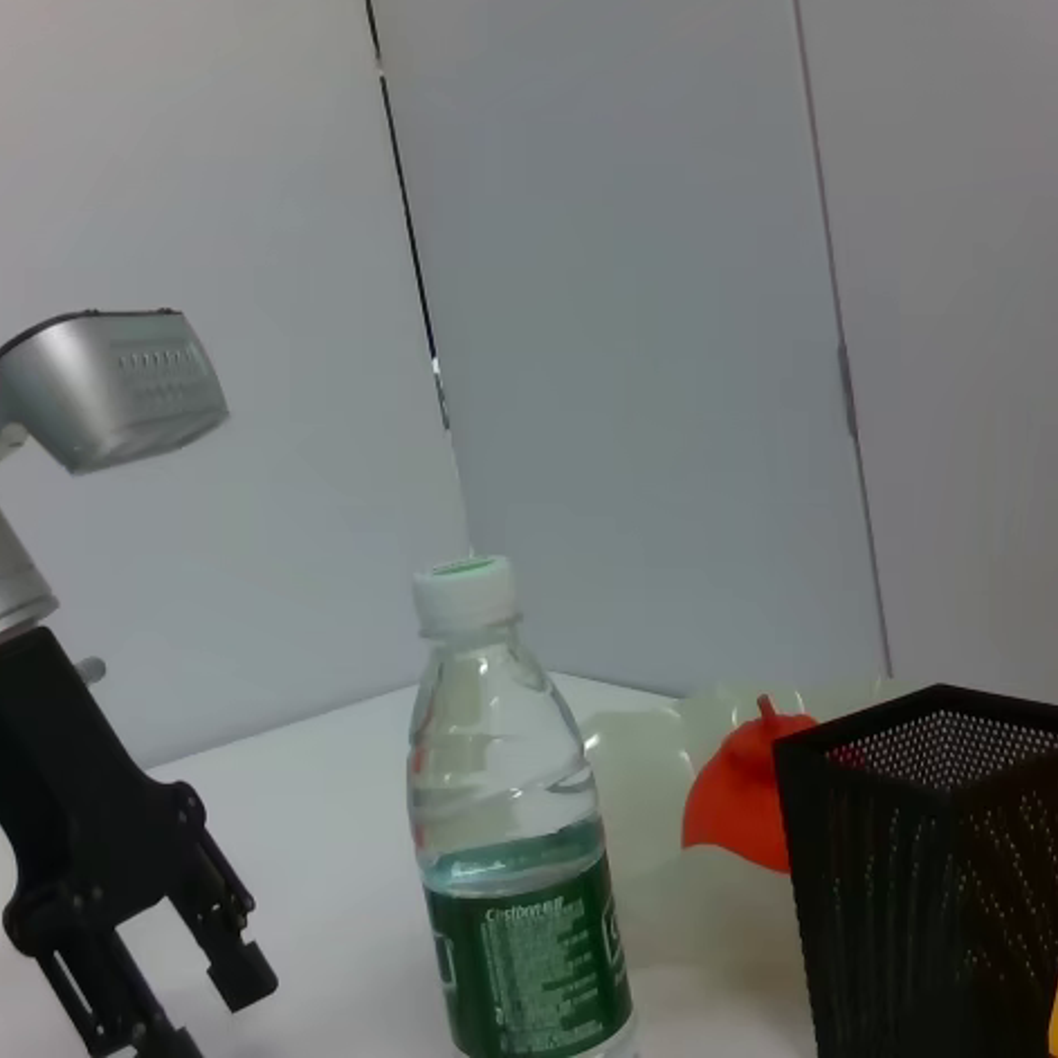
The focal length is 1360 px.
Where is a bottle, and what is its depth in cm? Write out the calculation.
Position in the image: (506, 827)
Edge pixels: (414, 831), (596, 800)
Apparent size = sqrt((596 - 414)^2 + (831 - 800)^2) = 185 px
True size ≈ 5.7 cm
Distance = focal length * true size / apparent size = 1360 * 5.7 / 185 = 41.9 cm
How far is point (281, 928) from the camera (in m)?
0.62
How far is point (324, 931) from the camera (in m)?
0.61
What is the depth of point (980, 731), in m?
0.43
